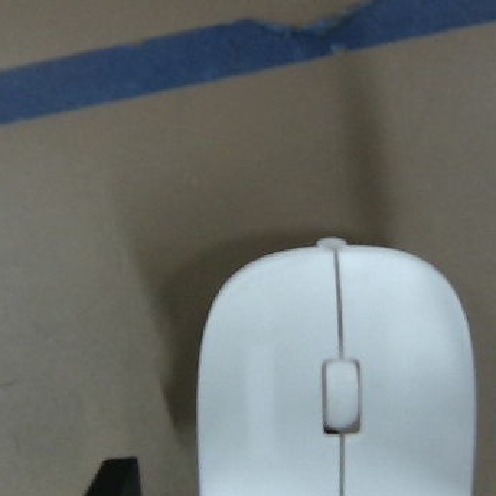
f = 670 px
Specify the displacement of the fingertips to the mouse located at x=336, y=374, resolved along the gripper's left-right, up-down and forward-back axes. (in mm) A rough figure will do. 2 left, 31 up, 25 back
